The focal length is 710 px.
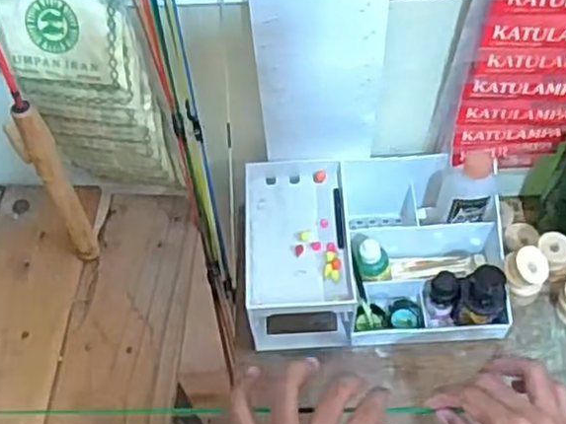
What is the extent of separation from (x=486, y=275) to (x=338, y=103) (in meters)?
0.197

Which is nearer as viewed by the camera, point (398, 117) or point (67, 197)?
point (67, 197)

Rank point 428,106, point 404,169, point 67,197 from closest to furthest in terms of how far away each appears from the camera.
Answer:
1. point 67,197
2. point 428,106
3. point 404,169

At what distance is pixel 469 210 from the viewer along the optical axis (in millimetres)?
637

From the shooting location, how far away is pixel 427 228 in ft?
2.184

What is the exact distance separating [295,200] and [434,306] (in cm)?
15.9

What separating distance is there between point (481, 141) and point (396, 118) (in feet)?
0.251

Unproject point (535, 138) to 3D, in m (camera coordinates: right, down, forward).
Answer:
(0.221, -0.065, 0.614)

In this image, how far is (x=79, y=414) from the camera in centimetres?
55.5

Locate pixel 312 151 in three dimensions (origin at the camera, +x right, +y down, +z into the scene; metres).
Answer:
(0.027, -0.056, 0.637)

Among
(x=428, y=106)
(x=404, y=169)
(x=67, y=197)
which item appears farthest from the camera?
(x=404, y=169)

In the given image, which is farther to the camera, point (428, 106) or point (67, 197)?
point (428, 106)

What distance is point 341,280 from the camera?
1.972ft

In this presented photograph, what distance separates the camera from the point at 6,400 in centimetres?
56.4

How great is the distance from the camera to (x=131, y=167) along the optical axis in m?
0.595

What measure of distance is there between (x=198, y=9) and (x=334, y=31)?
10.4cm

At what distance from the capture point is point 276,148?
63.0 centimetres

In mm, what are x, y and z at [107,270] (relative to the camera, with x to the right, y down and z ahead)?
(-151, 49, 617)

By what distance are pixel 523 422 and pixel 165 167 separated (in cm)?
33.5

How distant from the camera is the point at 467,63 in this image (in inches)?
21.26

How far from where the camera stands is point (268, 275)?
608 mm

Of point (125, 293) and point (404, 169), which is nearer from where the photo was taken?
point (125, 293)

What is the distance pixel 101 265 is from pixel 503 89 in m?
0.367
